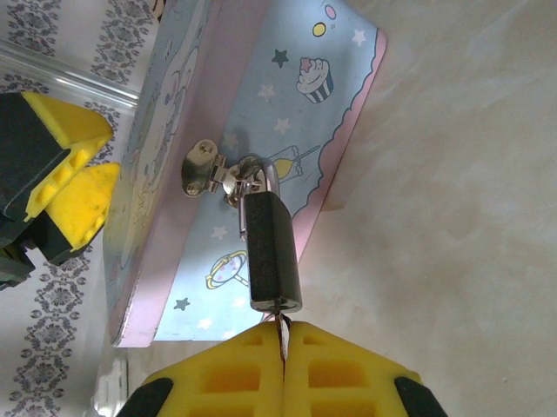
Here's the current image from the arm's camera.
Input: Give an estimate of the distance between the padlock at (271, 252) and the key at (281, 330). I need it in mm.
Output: 20 mm
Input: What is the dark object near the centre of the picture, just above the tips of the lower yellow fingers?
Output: It is a padlock with a black body and a silver shackle.
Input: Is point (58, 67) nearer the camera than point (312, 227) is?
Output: no
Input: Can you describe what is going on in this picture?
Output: Yellow gripper fingers hold a thin metal piece at the bottom of a black padlock, which hangs from the metal latch of a pastel blue and pink box decorated with stars and a cupcake.
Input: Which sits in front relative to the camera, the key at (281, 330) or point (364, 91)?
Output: the key at (281, 330)
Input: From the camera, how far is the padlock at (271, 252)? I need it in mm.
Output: 88 mm
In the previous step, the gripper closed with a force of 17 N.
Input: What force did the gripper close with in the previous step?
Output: 17 N
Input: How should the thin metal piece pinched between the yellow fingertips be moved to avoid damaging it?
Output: Keep it straight and move it gently so that it doesn't bend or snap.
